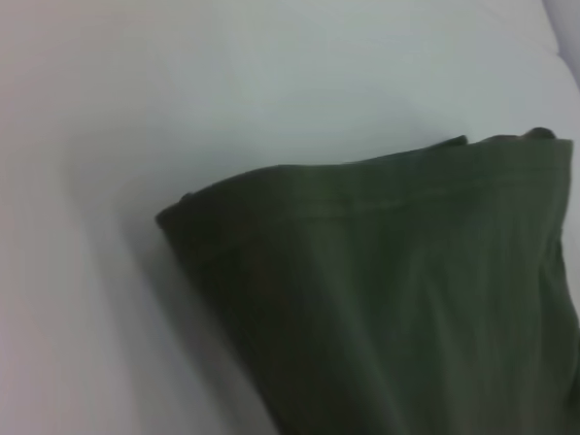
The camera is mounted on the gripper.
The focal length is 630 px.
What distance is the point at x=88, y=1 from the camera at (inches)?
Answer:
8.2 in
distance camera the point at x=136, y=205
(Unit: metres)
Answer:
0.191 m
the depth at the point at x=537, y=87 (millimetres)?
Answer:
568 mm
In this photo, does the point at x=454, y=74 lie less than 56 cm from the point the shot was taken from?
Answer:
Yes
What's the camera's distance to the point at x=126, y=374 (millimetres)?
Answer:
169 mm
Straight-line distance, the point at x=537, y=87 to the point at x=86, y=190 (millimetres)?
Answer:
489 mm
